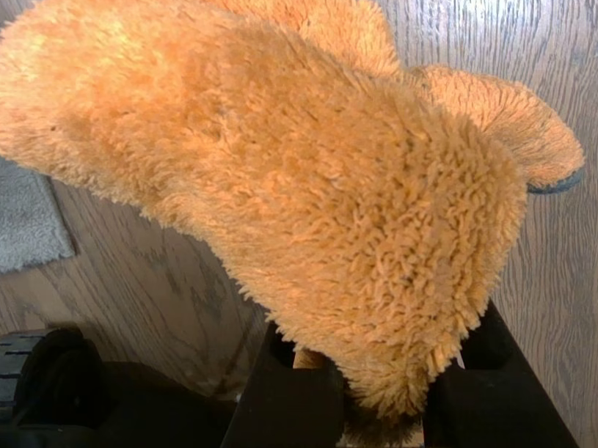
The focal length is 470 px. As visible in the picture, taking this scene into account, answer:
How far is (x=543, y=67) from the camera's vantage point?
1.337ft

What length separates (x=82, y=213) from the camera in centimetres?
49.1

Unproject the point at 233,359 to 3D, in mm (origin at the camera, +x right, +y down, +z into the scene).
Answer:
(-76, 155, 546)

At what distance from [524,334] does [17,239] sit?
54.0 cm

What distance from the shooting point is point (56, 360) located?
48.5 centimetres

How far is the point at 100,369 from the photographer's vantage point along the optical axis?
1.770ft

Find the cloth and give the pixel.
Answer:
[305,178]

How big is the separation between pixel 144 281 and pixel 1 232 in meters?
0.139

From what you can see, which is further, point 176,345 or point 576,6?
point 176,345

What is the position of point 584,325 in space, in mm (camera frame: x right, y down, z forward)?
(319, 114, 506)

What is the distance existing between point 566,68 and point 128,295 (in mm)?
488

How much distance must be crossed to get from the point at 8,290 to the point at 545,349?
0.600m

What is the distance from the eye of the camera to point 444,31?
1.317ft

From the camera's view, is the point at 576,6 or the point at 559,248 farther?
the point at 559,248

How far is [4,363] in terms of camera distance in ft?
1.474

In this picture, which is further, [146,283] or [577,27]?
[146,283]

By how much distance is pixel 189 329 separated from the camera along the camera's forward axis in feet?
1.758

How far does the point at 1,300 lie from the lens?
536mm
